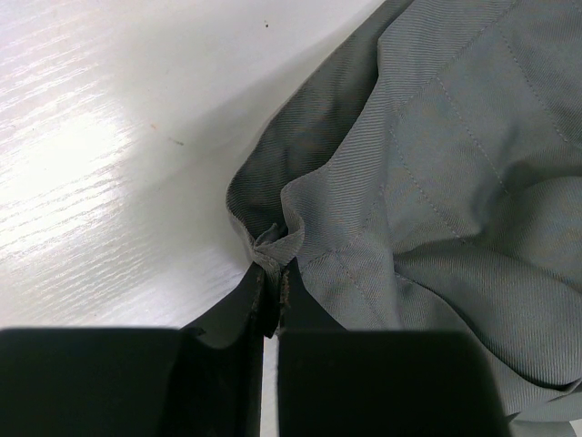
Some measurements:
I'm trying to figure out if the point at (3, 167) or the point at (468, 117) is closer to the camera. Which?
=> The point at (3, 167).
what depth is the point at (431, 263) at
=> 20.4 cm.
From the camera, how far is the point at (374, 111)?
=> 16.9 cm.
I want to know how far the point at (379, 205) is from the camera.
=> 18.9 cm.
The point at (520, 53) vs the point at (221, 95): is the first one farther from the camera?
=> Yes.
